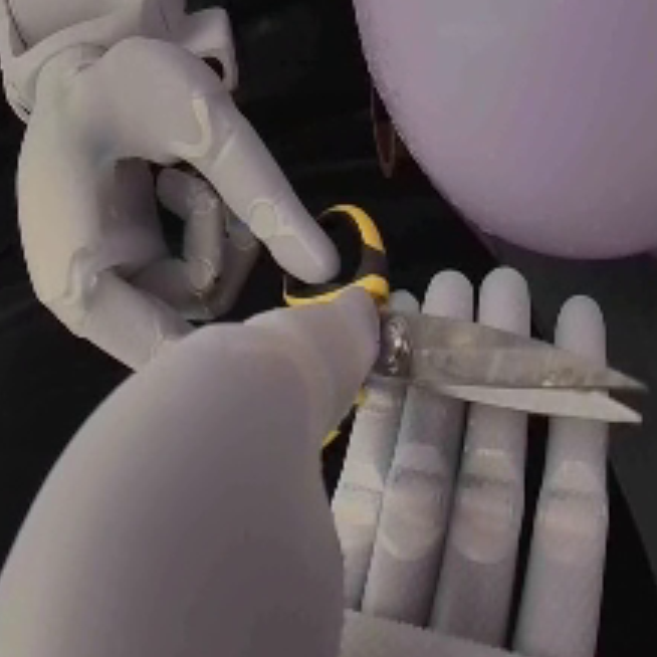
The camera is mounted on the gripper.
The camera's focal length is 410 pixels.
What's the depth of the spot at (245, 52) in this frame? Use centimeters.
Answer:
111.2
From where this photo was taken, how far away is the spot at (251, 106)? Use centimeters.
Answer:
120.7
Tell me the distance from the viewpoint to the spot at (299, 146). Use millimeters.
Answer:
1261
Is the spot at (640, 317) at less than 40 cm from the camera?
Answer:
yep
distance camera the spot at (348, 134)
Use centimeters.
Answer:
125.1
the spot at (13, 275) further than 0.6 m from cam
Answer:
yep
